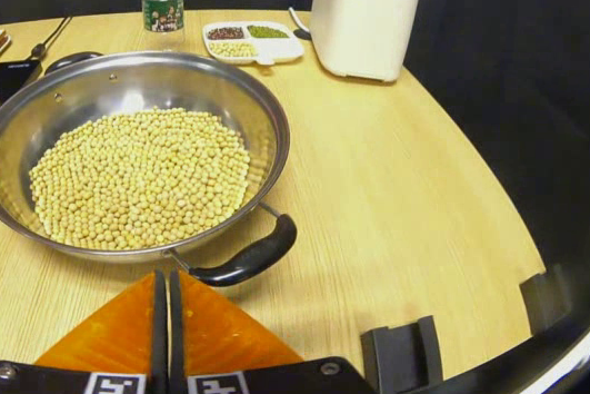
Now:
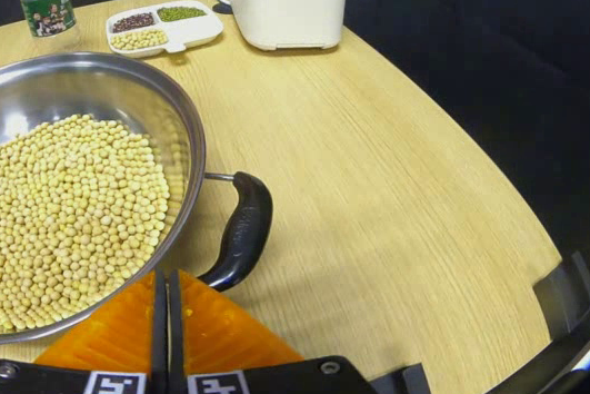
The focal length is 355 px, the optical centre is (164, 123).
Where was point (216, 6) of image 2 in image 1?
[296, 31]
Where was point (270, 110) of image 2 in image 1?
[336, 122]
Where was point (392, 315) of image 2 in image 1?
[408, 280]
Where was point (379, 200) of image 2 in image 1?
[408, 199]
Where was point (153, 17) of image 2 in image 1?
[244, 31]
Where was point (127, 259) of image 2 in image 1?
[222, 211]
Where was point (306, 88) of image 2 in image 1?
[365, 110]
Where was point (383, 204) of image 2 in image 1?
[411, 202]
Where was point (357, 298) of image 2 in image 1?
[384, 263]
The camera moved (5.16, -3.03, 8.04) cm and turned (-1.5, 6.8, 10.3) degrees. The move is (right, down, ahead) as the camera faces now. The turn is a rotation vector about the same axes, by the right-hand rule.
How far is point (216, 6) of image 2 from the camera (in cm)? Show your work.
In image 1: (296, 31)
Lens distortion: too large to triangulate
Depth ≈ 56.4 cm
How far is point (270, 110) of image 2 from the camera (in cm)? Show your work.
In image 1: (336, 122)
Lens distortion: too large to triangulate
Depth ≈ 32.8 cm
